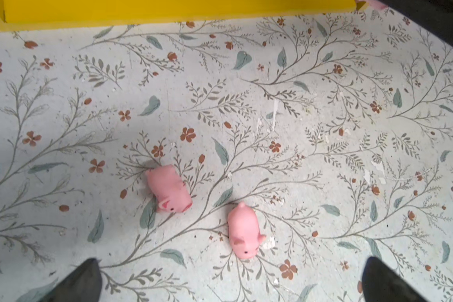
Input: Relative to the hand, does the small pink plastic pig seen at (245, 237) fall on the left or right?
Output: Right.
Input: Given the gripper's current pointing direction, how far ahead of the fingertips is the small pink plastic pig seen at (245, 237)?
Output: About 11.4 centimeters.
